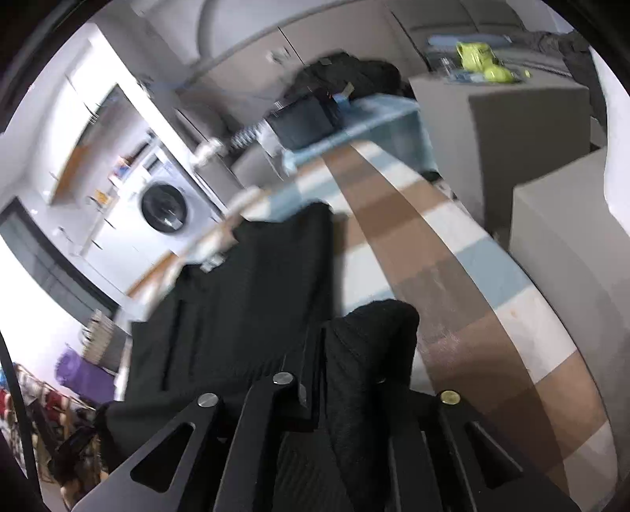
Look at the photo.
z offset the spot at (213, 199) from the spot at (378, 139): 98.1 centimetres
depth of the spot at (176, 103): 151.1 centimetres
the spot at (298, 278)/the spot at (271, 398) closer to camera: the spot at (271, 398)
true distance the spot at (298, 278) to the spot at (271, 398): 17.4 centimetres
the spot at (295, 127) z distance from camera: 80.5 centimetres
depth reading for the spot at (194, 260): 48.2 centimetres
